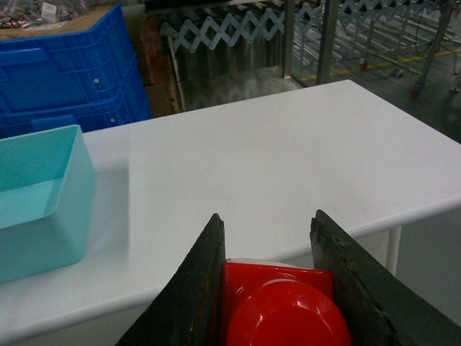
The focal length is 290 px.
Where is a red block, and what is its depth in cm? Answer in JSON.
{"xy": [277, 306], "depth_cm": 6.5}
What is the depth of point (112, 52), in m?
0.754
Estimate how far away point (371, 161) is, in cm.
54.5
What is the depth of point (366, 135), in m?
0.612
